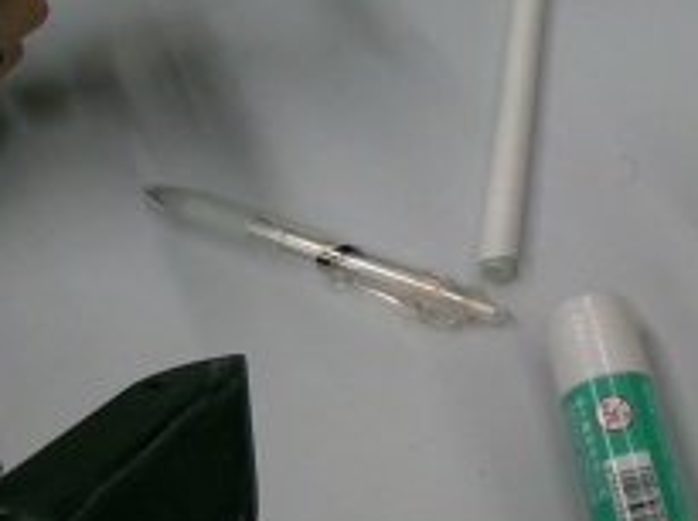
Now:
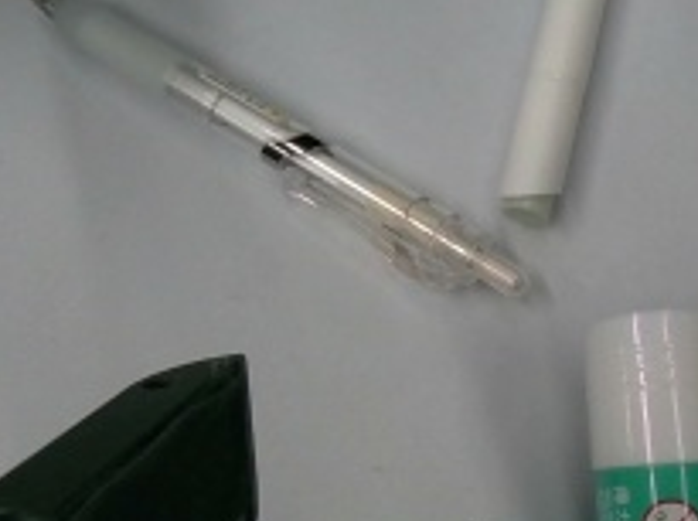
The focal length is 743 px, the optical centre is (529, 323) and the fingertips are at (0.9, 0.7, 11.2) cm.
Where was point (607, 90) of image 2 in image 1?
[538, 198]
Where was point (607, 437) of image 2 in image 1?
[565, 373]
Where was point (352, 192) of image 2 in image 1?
[380, 276]
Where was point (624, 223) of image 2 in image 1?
[559, 271]
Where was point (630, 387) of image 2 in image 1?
[571, 338]
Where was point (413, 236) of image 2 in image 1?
[424, 295]
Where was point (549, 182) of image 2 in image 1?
[509, 249]
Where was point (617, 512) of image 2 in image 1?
[578, 413]
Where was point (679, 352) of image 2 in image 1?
[598, 314]
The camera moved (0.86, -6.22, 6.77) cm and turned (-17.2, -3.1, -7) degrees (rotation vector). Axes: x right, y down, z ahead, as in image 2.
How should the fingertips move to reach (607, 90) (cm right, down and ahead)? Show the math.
Same point in image 1: (538, 198)
Lens distortion: small
Corrected for the turn = (538, 198) rotated by (17.2, 3.1, 7) degrees = (613, -47)
Shift in y = -47 − 90 = -137 px
Pixels from centre = -47 − 323 = -370 px
Depth = (focal length × move down − pixels from centre × move ahead) / shift = (743 × (-6.22) − (-370) × 6.77) / (-137) = (-4621.46 − (-2504.9)) / (-137) = -2116.56 / (-137) = 15.4 cm
Right of the camera = (x − centre x) × depth / focal length = (607 − 529) × 15.4 / 743 = 1.6 cm
Down from the camera = (y − centre y) × depth / focal length = (90 − 323) × 15.4 / 743 = -4.8 cm
From the fingertips = (right, down, depth) − fingertips = (1.6, -4.8, 15.4) − (0.9, 0.7, 11.2) = (0.7, -5.5, 4.2) cm
Would closing now pinch that exact spot? no
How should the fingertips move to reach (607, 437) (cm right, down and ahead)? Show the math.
Same point in image 1: (565, 373)
Lens distortion: small
Corrected for the turn = (565, 373) rotated by (17.2, 3.1, 7) degrees = (614, 154)
Shift in y = 154 − 437 = -283 px
Pixels from centre = 154 − 323 = -169 px
Depth = (focal length × move down − pixels from centre × move ahead) / shift = (743 × (-6.22) − (-169) × 6.77) / (-283) = (-4621.46 − (-1144.13)) / (-283) = -3477.33 / (-283) = 12.3 cm
Right of the camera = (x − centre x) × depth / focal length = (607 − 529) × 12.3 / 743 = 1.3 cm
Down from the camera = (y − centre y) × depth / focal length = (437 − 323) × 12.3 / 743 = 1.9 cm
From the fingertips = (right, down, depth) − fingertips = (1.3, 1.9, 12.3) − (0.9, 0.7, 11.2) = (0.4, 1.2, 1.1) cm
Would closing now pinch that exact spot? maybe
